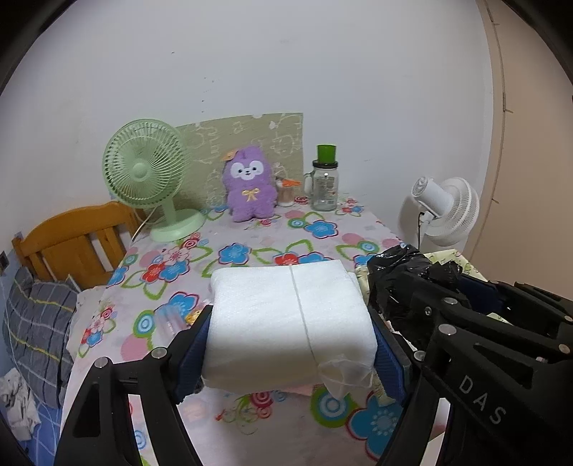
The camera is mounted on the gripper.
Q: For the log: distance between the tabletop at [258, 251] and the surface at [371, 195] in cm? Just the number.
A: 54.8
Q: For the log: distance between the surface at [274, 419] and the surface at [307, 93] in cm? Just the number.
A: 76.8
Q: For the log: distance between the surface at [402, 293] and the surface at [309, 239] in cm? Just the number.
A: 39.1
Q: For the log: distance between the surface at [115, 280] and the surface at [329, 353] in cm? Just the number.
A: 52.4
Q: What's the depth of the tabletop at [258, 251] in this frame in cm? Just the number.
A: 47.2
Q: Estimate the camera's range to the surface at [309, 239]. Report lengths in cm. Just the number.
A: 50.5
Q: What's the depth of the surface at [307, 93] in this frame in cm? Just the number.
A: 55.3
